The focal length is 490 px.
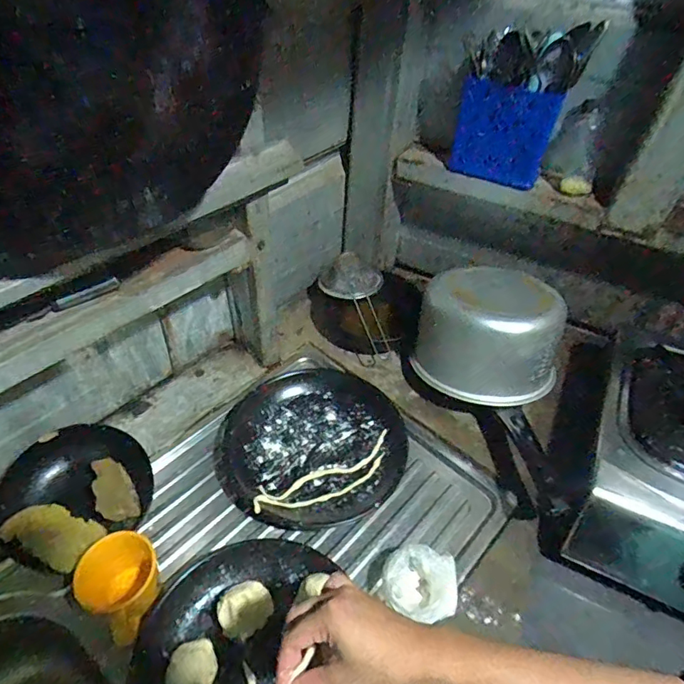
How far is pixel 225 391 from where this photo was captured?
79.8cm

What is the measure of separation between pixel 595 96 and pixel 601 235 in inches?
7.87

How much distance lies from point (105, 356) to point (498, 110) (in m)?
0.644

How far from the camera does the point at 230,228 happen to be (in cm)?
62.0

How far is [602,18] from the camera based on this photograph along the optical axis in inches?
24.09

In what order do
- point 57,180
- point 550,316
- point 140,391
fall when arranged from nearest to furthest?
point 57,180, point 140,391, point 550,316

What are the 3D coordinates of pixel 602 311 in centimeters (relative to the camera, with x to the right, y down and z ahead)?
(45.2, -5.3, 85.8)

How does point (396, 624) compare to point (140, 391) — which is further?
point (140, 391)

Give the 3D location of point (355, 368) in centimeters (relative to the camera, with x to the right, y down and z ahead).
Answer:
(2.3, 4.5, 84.2)

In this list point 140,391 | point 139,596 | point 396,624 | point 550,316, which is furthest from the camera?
point 550,316

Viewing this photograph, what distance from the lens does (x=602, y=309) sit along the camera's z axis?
0.858 metres

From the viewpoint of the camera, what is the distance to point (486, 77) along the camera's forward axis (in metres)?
0.676

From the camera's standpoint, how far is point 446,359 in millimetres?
784

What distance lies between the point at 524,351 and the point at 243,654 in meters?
0.525

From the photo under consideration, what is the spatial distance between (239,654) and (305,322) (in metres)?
0.516

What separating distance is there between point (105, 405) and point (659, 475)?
742 millimetres

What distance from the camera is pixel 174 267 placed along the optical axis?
22.66 inches

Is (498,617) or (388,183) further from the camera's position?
(388,183)

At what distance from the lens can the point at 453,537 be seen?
2.201ft

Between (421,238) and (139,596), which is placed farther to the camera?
(421,238)

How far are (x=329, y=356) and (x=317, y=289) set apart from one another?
0.142 m

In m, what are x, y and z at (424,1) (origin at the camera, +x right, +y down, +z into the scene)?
(0.112, -0.461, 0.671)

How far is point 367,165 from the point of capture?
0.826 meters
